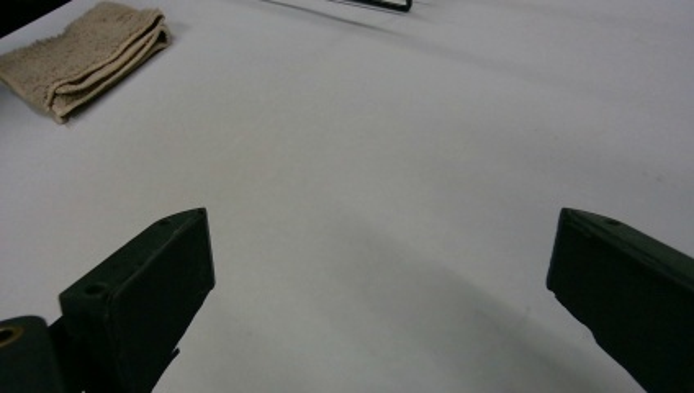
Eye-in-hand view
Quick one: depth of the towel at (87, 53) (cm)? 31.1 centimetres
Quick one: depth of pixel (257, 223) (cm)? 17.7 centimetres
Quick one: depth of pixel (323, 187) (cm)? 18.0 centimetres
Quick one: depth of pixel (575, 248) (cm)? 8.2 centimetres
